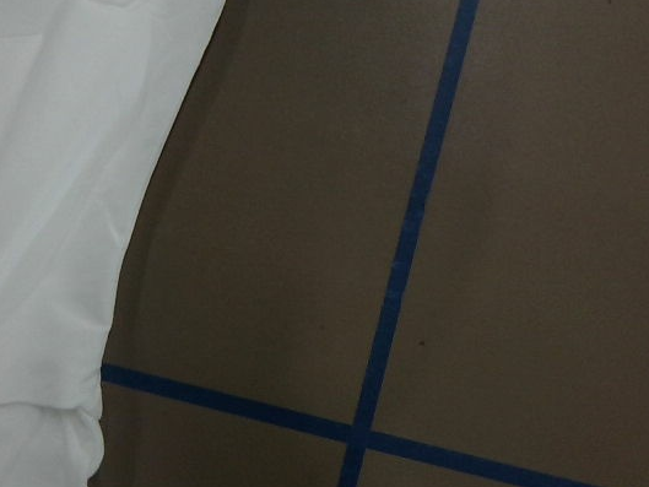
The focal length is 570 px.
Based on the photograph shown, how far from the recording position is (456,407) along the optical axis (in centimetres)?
30.8

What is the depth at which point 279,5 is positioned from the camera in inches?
12.37

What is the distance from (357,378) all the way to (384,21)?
0.196 m

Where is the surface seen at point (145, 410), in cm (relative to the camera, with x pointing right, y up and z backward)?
(-9.7, -9.0, -30.4)

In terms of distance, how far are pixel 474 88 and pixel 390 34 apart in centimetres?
5.5

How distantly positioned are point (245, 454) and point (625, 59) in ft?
0.981

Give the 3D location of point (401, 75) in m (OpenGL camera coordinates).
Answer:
(0.042, 0.092, -0.314)

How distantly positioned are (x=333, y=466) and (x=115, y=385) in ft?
0.411

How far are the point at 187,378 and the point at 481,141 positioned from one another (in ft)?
0.675

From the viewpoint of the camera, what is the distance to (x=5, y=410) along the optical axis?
29.5 centimetres

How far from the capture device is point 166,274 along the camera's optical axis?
30.7cm

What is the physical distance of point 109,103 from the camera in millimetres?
306

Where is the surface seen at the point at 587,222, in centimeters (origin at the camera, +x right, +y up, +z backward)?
(14.3, 1.1, -31.3)

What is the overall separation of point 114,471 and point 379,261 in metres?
0.182

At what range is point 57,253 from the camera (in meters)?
0.300

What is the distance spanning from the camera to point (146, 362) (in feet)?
0.999

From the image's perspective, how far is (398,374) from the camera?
30.8 centimetres

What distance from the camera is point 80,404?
0.964 ft
